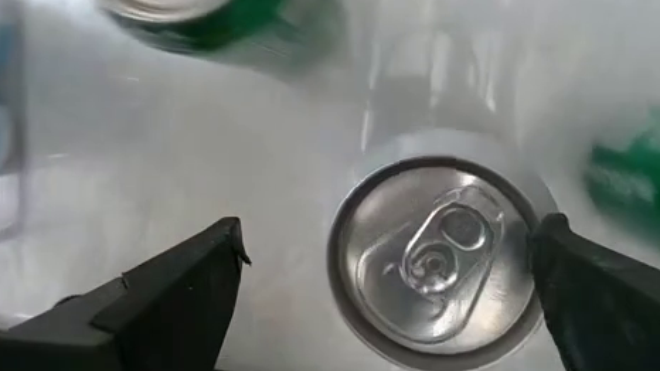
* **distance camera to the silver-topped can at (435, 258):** 11.4 centimetres
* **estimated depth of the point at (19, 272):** 27.5 centimetres
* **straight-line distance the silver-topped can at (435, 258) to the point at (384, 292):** 1.5 centimetres
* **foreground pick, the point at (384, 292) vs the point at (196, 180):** the point at (384, 292)
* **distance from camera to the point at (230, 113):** 23.8 centimetres
